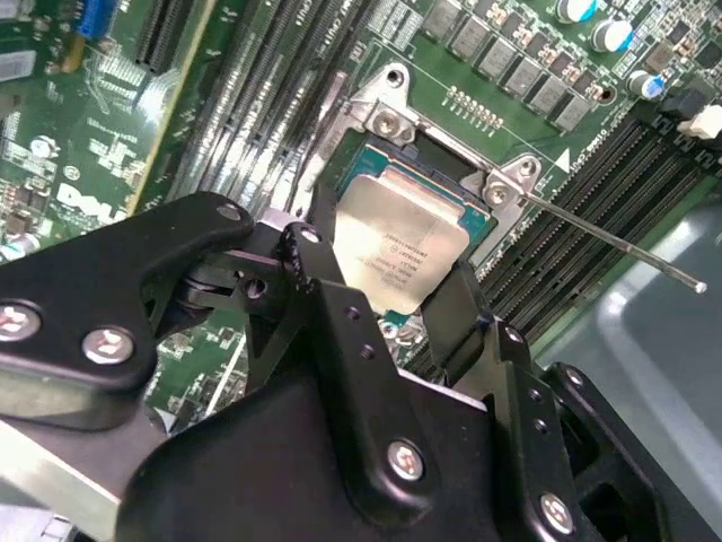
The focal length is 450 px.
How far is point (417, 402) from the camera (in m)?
0.083
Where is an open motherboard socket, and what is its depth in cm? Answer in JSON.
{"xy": [450, 146], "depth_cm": 14.8}
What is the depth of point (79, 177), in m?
0.164
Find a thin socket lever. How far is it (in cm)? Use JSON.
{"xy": [614, 239], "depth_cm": 11.7}
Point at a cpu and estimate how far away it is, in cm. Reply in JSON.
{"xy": [396, 238], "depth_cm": 14.3}
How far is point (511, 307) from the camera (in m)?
0.188
